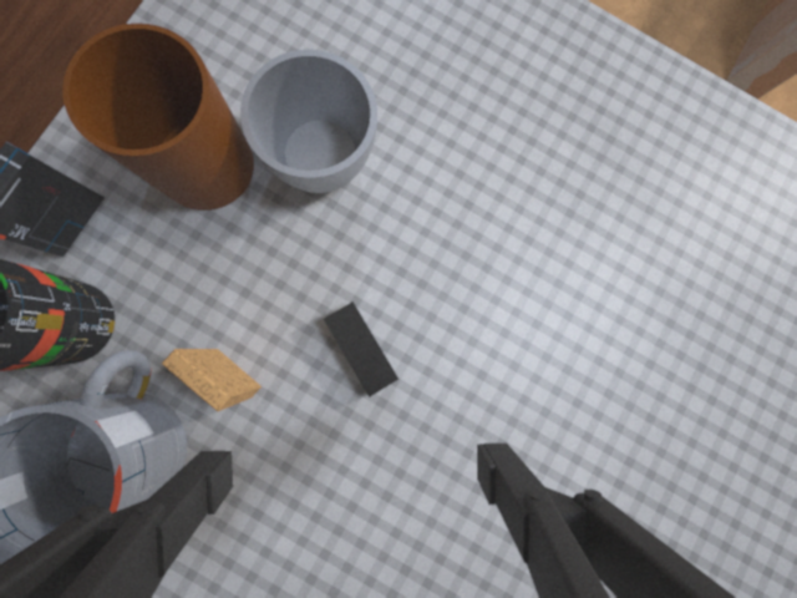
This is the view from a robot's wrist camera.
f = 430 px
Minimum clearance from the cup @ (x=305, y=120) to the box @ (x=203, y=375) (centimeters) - 11.6 centimetres
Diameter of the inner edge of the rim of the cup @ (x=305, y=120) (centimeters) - 7.3 centimetres
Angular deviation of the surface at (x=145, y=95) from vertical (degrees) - 1°
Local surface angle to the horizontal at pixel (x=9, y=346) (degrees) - 89°
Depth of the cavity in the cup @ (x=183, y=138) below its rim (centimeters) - 8.7 centimetres
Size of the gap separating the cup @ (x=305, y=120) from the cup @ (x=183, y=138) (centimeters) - 0.7 centimetres
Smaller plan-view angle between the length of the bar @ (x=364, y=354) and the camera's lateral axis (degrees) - 59°
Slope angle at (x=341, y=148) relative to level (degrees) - 0°
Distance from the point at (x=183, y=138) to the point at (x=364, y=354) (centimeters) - 16.2 centimetres
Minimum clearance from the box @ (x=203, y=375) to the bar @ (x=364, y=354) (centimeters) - 6.0 centimetres
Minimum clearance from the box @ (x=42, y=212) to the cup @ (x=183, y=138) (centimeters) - 3.7 centimetres
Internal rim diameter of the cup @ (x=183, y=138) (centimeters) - 6.6 centimetres
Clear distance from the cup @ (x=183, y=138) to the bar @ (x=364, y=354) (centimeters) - 10.8 centimetres
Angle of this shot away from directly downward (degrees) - 7°
